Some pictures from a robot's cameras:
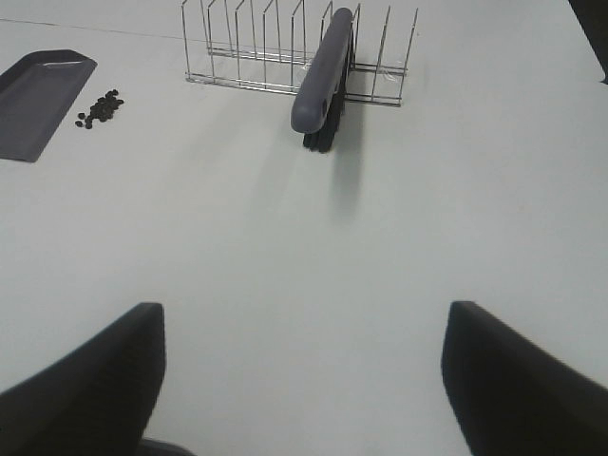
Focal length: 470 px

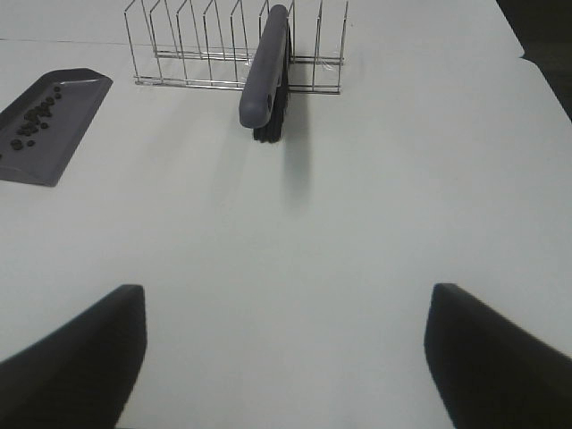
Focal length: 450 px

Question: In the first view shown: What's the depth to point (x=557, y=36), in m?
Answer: Roughly 0.755 m from the viewpoint.

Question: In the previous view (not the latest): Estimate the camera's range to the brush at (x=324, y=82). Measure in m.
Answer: It's roughly 0.441 m from the lens.

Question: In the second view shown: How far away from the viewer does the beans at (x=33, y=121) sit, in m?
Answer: Approximately 0.580 m.

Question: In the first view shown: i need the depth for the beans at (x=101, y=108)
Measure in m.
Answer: I'd estimate 0.608 m.

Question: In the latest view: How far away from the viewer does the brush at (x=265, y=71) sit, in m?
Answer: Its depth is about 0.452 m.

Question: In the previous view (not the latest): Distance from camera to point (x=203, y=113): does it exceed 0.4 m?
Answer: yes

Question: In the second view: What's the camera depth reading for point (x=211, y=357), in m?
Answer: Its depth is about 0.374 m.

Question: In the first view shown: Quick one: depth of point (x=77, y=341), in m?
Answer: That's 0.393 m.

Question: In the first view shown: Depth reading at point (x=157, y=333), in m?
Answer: 0.112 m from the camera.

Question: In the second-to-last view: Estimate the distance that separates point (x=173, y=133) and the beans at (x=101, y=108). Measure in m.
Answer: Approximately 0.108 m.

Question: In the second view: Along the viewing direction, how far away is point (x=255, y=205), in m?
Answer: The depth is 0.487 m.

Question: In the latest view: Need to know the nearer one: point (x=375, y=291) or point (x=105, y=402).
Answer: It's point (x=105, y=402).

